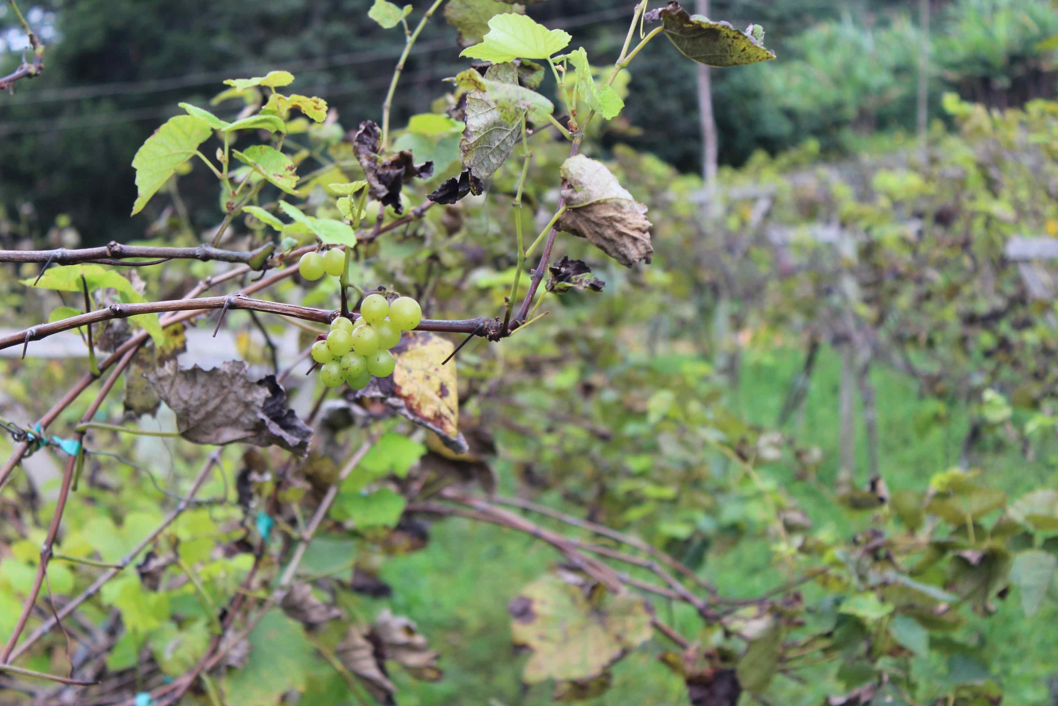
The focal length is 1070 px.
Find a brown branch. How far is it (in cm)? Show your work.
Pixel: (609, 535)
Opposite edges: (497, 496), (715, 587)
Size in the image = √((715 - 497)² + (587 - 496)²) = 236 px
Physical size ≈ 22.8 cm
Distance from the camera = focal length × physical size / size in the image = 1070 × 22.8 / 236 = 103.4 cm
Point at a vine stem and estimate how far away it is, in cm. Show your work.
Pixel: (123, 561)
Opposite edges: (11, 658), (218, 461)
Size in the image = √((218 - 11)² + (658 - 461)²) = 286 px
Physical size ≈ 19.6 cm
Distance from the camera = focal length × physical size / size in the image = 1070 × 19.6 / 286 = 73.3 cm
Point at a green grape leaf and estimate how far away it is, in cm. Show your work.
Pixel: (575, 629)
Opposite edges: (511, 630), (651, 629)
Size in the image = √((651 - 511)² + (630 - 629)²) = 140 px
Physical size ≈ 11.4 cm
Distance from the camera = focal length × physical size / size in the image = 1070 × 11.4 / 140 = 87.1 cm
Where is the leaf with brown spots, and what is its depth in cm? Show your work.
Pixel: (423, 386)
Opposite edges: (401, 337), (456, 452)
Size in the image = √((456 - 401)² + (452 - 337)²) = 127 px
Physical size ≈ 6.7 cm
Distance from the camera = focal length × physical size / size in the image = 1070 × 6.7 / 127 = 56.4 cm
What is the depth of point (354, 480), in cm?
85.4
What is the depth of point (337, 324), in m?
0.479
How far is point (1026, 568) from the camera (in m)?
0.759
